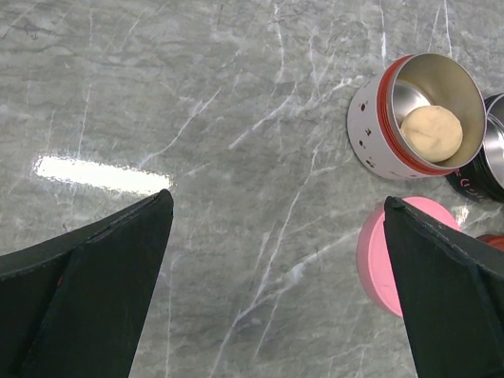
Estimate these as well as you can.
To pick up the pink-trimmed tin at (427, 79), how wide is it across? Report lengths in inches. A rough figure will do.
5
